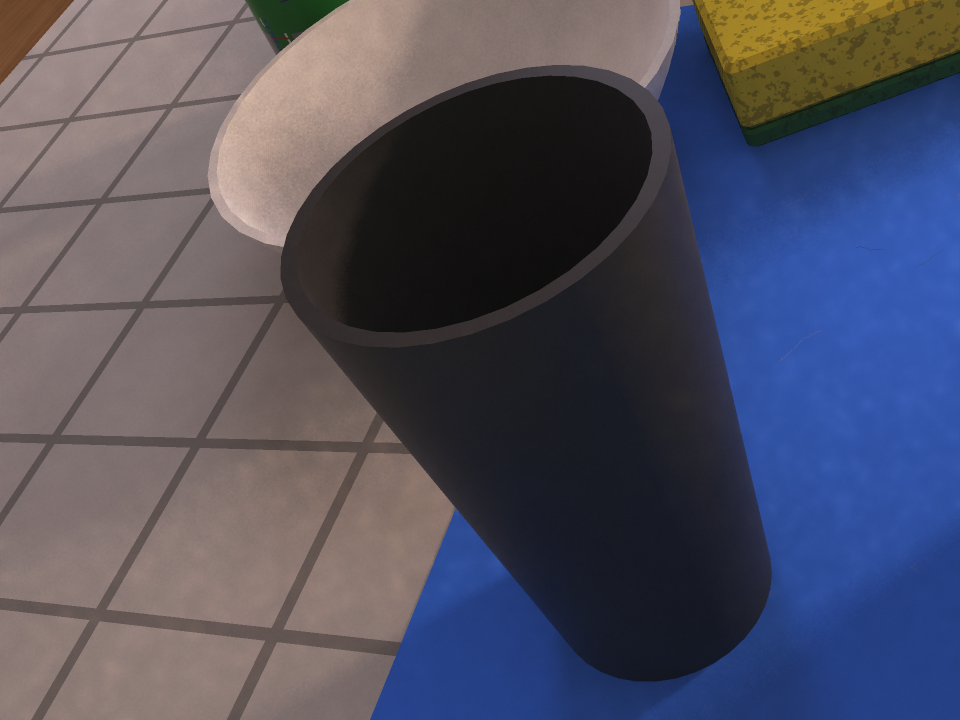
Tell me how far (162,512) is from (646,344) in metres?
0.199

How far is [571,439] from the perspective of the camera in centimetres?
20.9

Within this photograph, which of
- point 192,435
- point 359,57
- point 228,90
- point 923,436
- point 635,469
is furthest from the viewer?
point 228,90

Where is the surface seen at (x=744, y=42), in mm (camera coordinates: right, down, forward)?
(72, -86, 361)

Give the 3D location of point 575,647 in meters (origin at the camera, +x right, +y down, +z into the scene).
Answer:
(0.019, 0.058, 0.271)

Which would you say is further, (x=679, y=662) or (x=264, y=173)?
(x=264, y=173)

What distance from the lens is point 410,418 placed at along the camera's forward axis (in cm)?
21.1

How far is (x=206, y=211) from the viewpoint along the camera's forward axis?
467mm

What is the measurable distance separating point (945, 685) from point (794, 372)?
0.289ft

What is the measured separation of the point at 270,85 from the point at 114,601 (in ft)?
0.570

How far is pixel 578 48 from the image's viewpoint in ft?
1.378

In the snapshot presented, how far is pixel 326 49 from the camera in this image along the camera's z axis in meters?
0.438

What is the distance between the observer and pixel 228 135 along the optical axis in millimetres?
410

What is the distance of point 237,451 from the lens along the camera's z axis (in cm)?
36.9

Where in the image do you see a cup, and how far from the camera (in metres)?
(560, 376), 0.198 metres

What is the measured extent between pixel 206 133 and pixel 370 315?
29.3 cm

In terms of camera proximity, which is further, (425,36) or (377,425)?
(425,36)

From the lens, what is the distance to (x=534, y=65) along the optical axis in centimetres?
43.1
